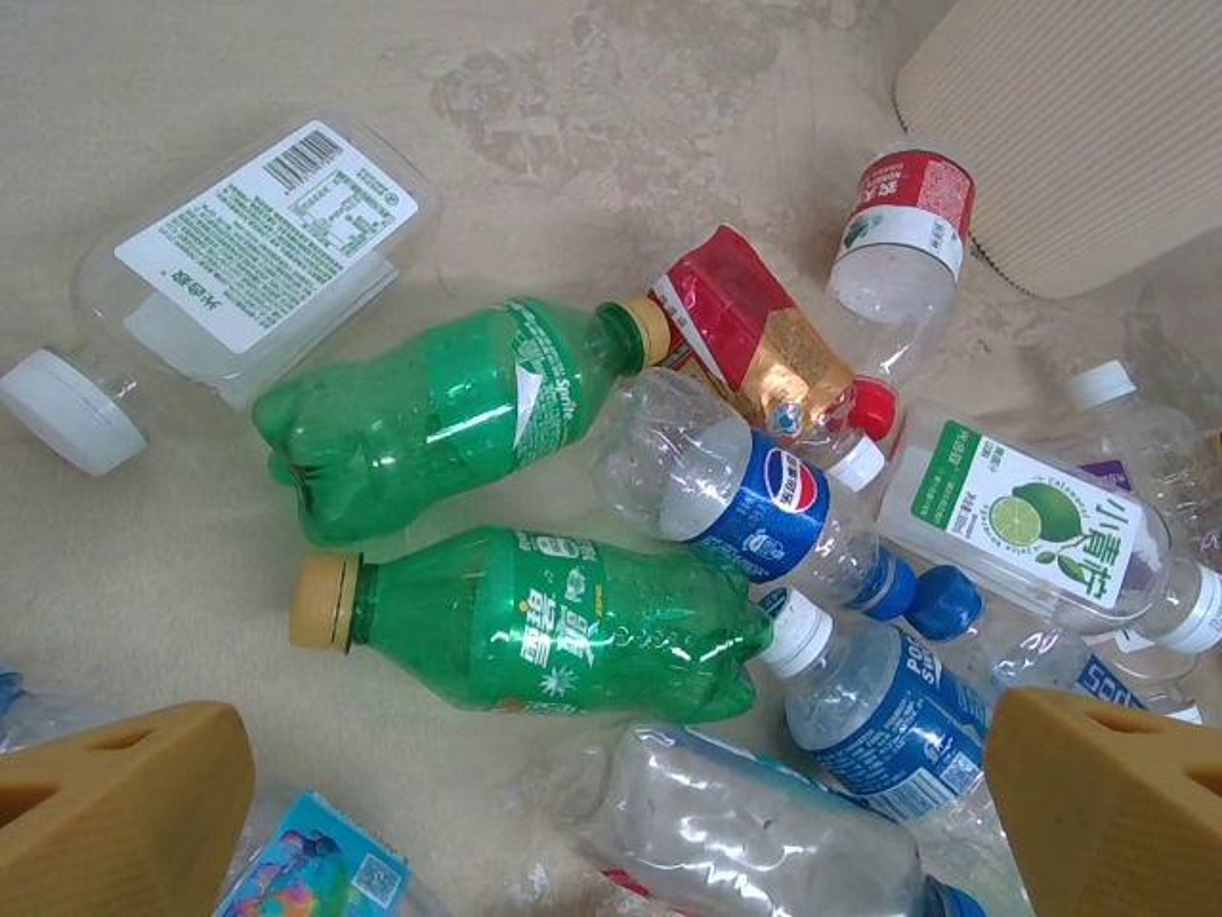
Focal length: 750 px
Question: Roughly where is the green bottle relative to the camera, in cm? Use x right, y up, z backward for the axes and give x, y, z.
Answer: -1.4, -5.1, -23.0

